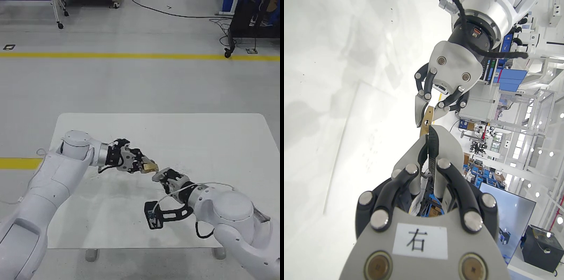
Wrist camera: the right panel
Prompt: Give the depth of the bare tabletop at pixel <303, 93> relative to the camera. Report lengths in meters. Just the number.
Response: 0.179

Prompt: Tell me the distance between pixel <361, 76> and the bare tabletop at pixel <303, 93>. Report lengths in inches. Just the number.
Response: 4.3

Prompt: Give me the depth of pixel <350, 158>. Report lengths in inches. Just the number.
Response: 11.1

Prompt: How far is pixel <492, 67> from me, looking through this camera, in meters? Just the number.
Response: 2.676

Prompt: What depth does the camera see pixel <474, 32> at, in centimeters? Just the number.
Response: 17.8

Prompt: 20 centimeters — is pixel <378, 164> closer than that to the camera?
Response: Nope.

